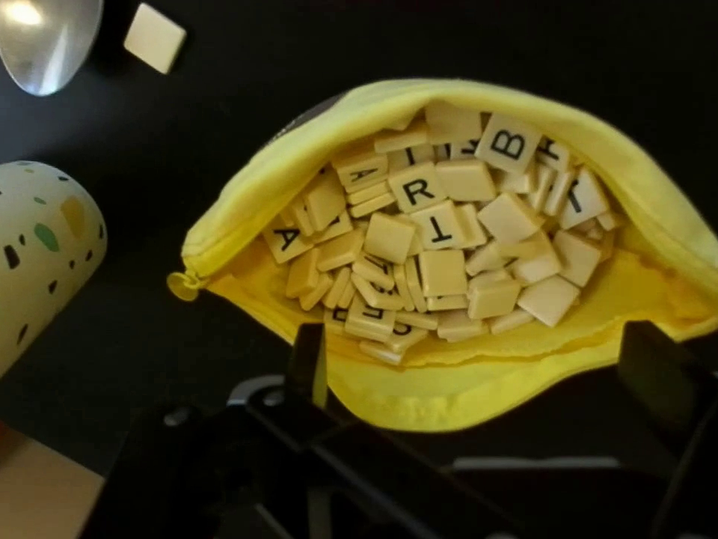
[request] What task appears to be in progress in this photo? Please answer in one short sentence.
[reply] The gripper appears to be handling letter tiles, possibly collecting them into the pouch or taking them out.
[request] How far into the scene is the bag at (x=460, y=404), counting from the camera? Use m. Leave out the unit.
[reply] 0.207
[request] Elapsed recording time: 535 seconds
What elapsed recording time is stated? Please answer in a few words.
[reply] 535 seconds
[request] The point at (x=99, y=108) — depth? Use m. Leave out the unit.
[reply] 0.233
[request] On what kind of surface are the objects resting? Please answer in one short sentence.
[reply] The objects are resting on a plain, dark surface that appears black.
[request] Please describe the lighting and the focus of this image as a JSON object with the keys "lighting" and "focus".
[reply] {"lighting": "dim", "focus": "slightly soft"}
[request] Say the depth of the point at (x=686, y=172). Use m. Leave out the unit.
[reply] 0.218
